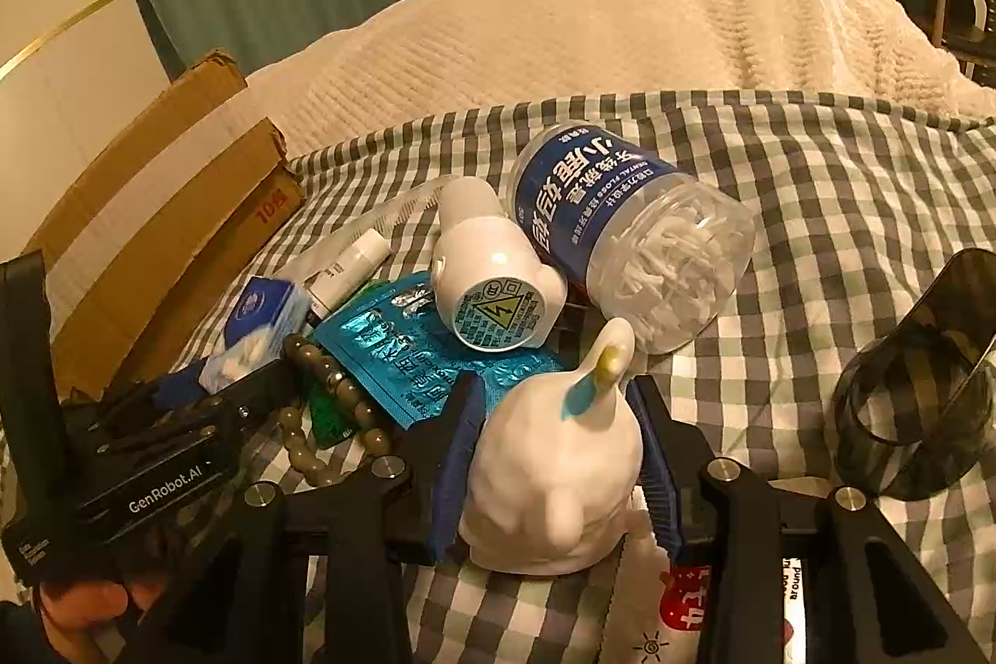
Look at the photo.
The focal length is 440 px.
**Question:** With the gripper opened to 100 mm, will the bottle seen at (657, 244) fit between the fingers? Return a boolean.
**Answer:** true

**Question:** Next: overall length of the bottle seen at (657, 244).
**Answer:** 98 mm

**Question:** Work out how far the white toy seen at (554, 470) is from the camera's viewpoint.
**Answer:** 81 mm

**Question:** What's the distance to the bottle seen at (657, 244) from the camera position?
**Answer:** 133 mm

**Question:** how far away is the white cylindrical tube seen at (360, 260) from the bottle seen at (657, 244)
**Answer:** 163 mm

